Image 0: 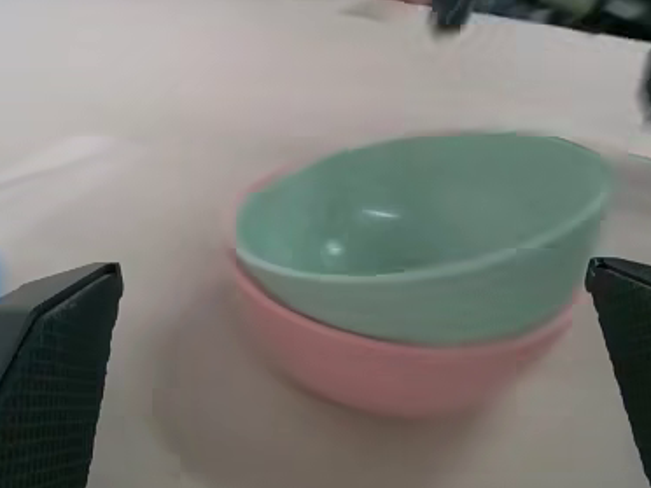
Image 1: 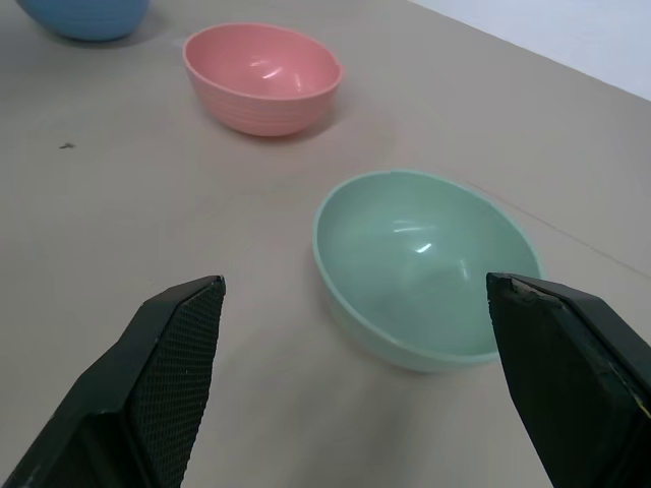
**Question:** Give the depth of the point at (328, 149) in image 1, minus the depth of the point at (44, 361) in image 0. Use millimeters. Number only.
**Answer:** 300

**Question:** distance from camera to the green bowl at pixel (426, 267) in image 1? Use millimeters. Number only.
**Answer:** 265

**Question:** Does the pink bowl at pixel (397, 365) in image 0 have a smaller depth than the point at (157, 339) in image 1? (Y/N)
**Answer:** N

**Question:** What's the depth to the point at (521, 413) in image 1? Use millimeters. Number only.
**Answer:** 83

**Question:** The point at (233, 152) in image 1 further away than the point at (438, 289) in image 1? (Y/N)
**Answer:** Y

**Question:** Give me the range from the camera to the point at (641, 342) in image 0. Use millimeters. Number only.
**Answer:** 90

